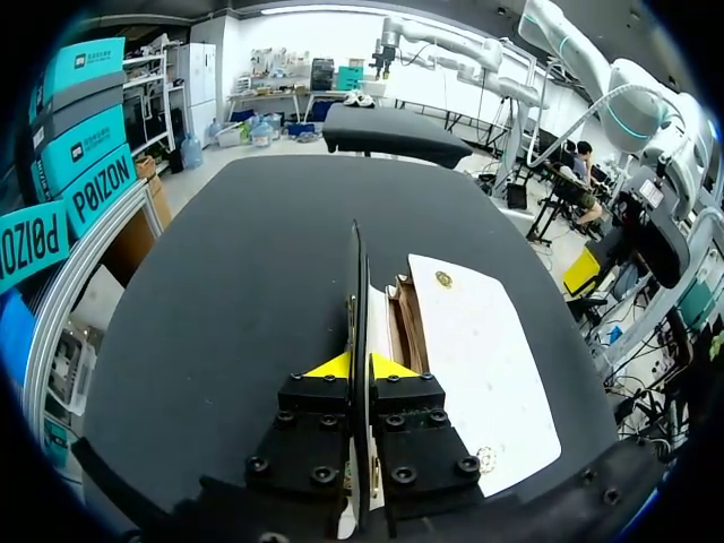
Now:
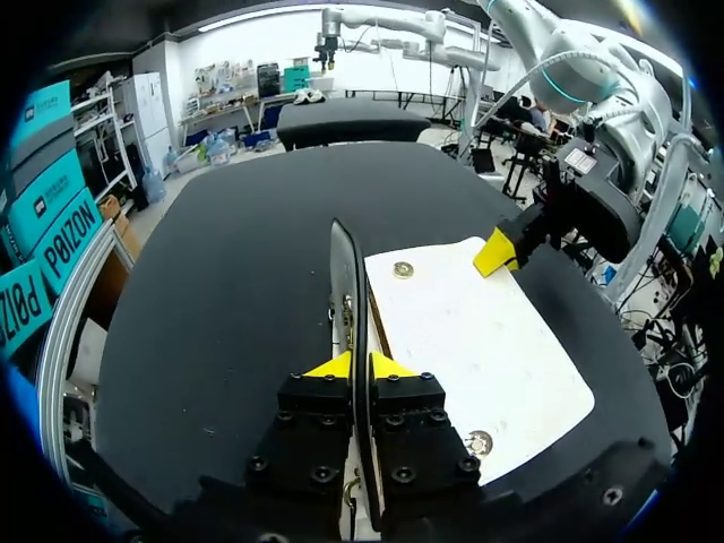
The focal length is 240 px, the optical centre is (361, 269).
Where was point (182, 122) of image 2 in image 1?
[231, 98]
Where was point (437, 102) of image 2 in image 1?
[483, 128]
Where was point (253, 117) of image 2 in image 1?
[302, 107]
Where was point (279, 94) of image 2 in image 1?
[331, 90]
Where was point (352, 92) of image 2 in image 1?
[402, 102]
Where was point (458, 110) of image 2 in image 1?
[502, 140]
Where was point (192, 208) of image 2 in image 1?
[227, 192]
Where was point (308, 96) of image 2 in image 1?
[358, 99]
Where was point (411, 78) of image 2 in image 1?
[461, 100]
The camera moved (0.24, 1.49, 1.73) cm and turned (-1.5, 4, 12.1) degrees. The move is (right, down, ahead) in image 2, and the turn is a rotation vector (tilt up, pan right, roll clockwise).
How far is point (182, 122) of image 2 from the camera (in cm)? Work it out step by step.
Same point in image 1: (231, 98)
Lens distortion: too large to triangulate
Depth ≈ 260.6 cm
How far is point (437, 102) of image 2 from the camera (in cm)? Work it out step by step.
Same point in image 1: (483, 128)
Lens distortion: too large to triangulate
Depth ≈ 395.4 cm
